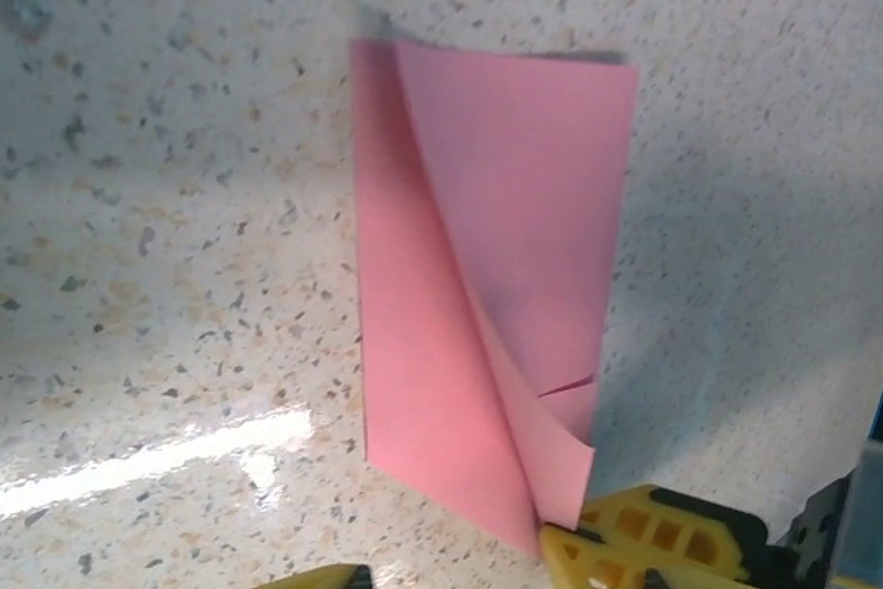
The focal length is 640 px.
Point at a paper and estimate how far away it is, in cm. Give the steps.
Pixel: (492, 155)
Opposite edges: (445, 504), (495, 56)
Apparent span = sqrt((495 - 445)**2 + (504 - 56)**2) = 451 px
Physical span ~ 12.2 cm
Distance from the camera = focal length * physical span / apparent span = 640 * 12.2 / 451 = 17.3 cm
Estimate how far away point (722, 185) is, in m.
0.254
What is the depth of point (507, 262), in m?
0.178
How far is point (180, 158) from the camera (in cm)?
11.1
